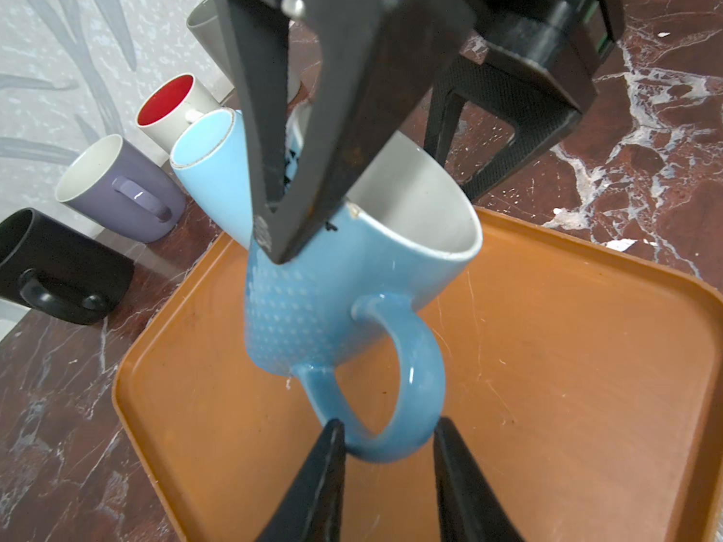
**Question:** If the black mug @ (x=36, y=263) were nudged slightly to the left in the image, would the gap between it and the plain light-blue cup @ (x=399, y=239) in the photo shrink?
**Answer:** no

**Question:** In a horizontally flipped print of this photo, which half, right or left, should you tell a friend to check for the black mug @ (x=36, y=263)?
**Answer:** right

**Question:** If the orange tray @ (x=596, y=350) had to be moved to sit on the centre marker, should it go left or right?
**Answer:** left

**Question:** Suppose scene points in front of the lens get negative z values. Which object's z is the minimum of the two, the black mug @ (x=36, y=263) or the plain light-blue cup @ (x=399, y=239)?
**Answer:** the black mug

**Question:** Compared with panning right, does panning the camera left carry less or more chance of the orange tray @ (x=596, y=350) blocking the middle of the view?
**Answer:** less

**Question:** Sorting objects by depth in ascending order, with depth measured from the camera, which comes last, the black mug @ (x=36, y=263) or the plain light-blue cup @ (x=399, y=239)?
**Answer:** the black mug

